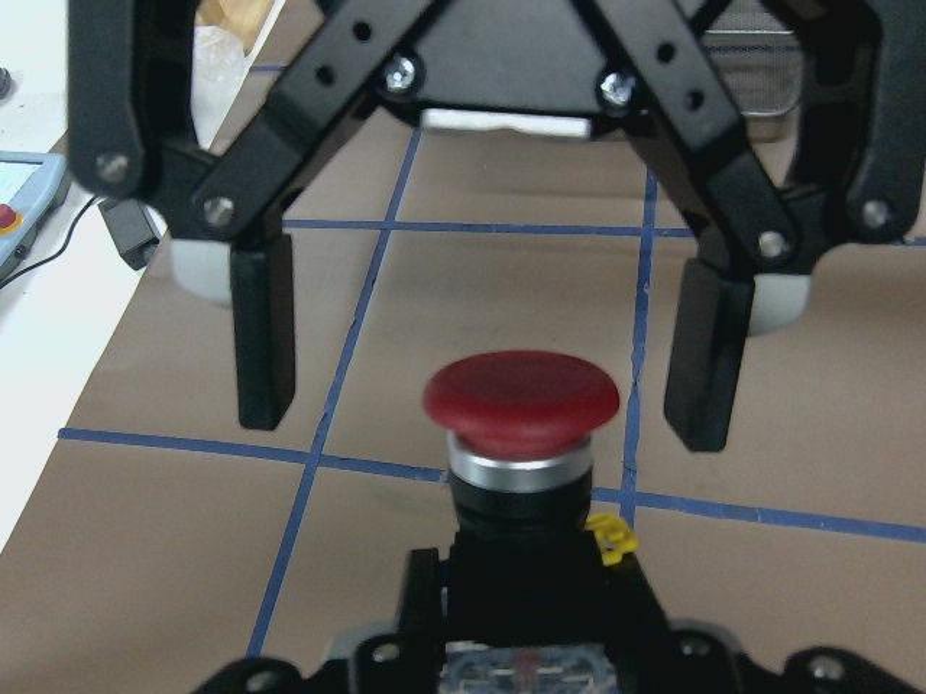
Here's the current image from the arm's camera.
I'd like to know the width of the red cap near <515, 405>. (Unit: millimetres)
about 39 millimetres
